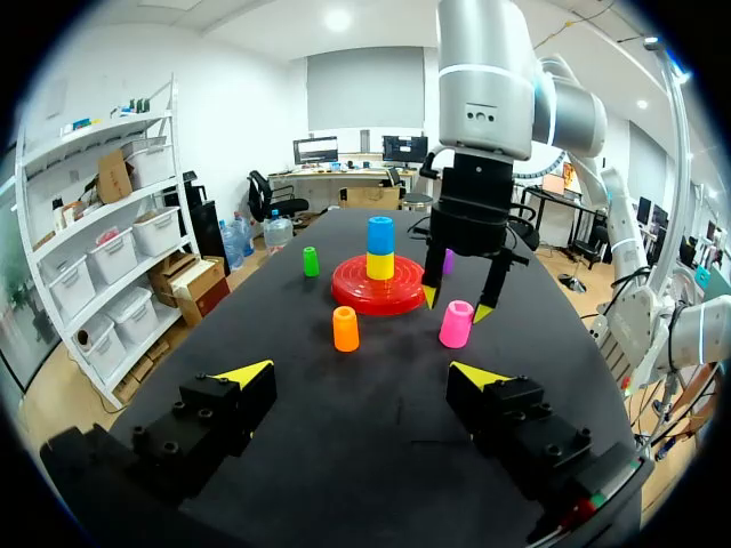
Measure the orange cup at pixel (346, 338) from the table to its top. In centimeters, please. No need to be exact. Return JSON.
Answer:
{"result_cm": 5}
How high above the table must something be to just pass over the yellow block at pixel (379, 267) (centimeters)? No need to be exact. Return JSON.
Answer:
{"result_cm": 7}
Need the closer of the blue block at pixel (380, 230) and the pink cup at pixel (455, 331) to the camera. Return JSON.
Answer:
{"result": "pink cup"}
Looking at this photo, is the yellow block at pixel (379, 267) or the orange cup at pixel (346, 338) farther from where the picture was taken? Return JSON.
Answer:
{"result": "yellow block"}
